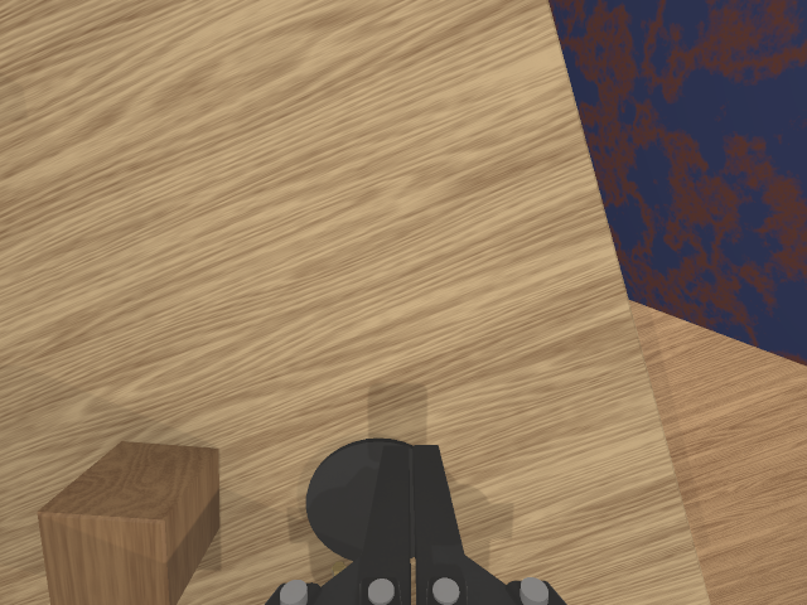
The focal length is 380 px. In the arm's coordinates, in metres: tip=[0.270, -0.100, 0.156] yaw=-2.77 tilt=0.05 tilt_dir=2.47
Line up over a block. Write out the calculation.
Block: at (131, 526)
Where the gripper would land: (403, 344)
Error right in the picture ≈ -0.131 m
Error up in the picture ≈ -0.065 m
Picture right, in the arm's axes = (cos(yaw), sin(yaw)) = (cos(-2.77), sin(-2.77)) = (-0.932, -0.363)
Picture up, in the arm's axes = (-sin(yaw), cos(yaw)) = (0.363, -0.932)
Move = error right × picture right + error up × picture up = -0.131 × (-0.932, -0.363) + (-0.065) × (0.363, -0.932) = (0.098, 0.108) m
Target = tip + move = (0.270, -0.100) + (0.098, 0.108) = (0.368, 0.008) m
Length of the move = √(0.098² + 0.108²) = 0.146 m
Lined up already (within 0.02 m)? 0.146 ≥ 0.02, so no
